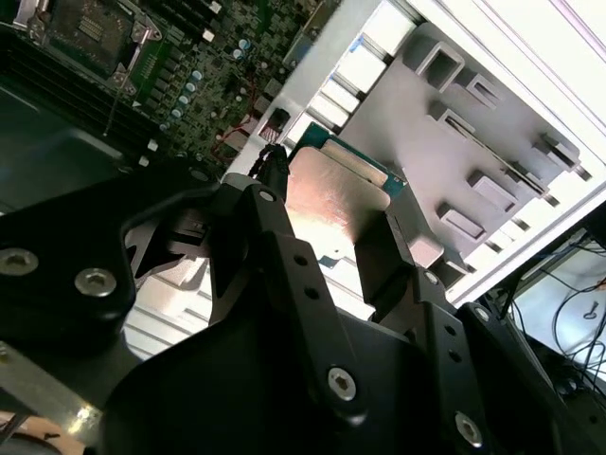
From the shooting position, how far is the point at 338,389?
6.4cm

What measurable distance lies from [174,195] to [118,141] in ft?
1.03

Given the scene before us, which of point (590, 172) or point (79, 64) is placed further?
point (590, 172)

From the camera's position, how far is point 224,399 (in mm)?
61

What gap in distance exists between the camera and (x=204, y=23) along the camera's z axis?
30.7 cm

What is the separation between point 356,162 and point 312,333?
0.09 metres

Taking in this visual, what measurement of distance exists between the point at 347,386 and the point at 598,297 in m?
1.74

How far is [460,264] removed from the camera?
417 millimetres

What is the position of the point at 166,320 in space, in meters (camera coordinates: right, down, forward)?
(-0.192, 0.136, 0.529)

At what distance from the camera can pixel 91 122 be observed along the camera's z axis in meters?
0.35

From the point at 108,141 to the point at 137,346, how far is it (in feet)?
1.09

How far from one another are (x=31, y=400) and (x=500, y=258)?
489mm

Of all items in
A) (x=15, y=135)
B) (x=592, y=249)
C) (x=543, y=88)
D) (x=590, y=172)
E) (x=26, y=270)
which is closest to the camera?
(x=26, y=270)

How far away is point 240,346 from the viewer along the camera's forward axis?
0.07 meters

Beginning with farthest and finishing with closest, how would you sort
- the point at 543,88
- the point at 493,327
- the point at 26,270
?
1. the point at 543,88
2. the point at 493,327
3. the point at 26,270

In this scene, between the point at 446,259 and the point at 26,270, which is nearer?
the point at 26,270

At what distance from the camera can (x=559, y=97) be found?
353 mm

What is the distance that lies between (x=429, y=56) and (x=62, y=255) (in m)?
0.31

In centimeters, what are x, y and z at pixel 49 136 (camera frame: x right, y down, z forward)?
(-22.3, -7.7, 32.8)

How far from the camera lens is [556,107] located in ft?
1.18

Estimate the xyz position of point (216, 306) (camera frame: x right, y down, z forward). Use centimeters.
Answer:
(-2.4, 2.3, 10.4)

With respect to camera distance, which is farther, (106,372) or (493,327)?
(493,327)

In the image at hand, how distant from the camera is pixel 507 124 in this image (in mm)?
363
